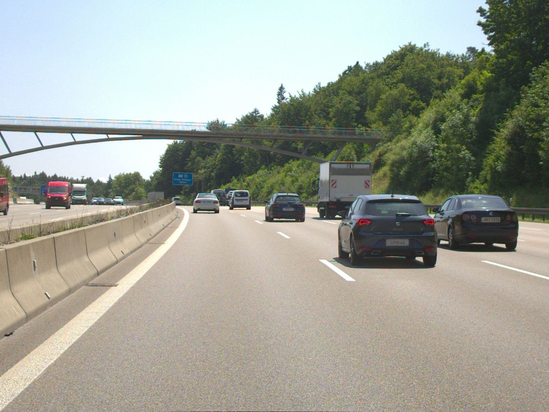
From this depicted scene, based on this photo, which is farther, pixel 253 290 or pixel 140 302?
pixel 253 290

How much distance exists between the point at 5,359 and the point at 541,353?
4.96 m

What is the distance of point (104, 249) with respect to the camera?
21.1 m

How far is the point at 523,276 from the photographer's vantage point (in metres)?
20.8

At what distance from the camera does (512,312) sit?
14.9 meters

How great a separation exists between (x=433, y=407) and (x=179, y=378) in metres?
2.17

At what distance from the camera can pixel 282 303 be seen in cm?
1570

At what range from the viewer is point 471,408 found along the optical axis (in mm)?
8299

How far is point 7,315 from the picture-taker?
1187 centimetres

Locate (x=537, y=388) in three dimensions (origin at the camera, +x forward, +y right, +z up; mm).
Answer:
(9245, 2057, -1418)

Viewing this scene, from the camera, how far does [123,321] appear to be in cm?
1347

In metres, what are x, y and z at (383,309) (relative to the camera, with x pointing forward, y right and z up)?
(15.15, 1.40, -1.32)

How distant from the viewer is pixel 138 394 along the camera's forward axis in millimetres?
8899

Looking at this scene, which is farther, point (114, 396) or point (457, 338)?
point (457, 338)

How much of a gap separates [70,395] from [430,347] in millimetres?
4117

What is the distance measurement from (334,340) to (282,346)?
30.7 inches

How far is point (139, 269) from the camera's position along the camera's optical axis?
2191 cm

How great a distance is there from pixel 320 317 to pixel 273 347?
8.66 ft

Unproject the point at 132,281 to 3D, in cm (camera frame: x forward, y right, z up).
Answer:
(1904, -230, -122)

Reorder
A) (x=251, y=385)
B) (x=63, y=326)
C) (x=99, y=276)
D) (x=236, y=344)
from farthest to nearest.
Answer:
(x=99, y=276) → (x=63, y=326) → (x=236, y=344) → (x=251, y=385)

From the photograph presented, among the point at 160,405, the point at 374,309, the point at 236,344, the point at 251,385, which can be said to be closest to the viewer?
the point at 160,405

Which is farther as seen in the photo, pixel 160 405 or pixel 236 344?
pixel 236 344

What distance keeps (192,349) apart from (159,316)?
2.86 meters
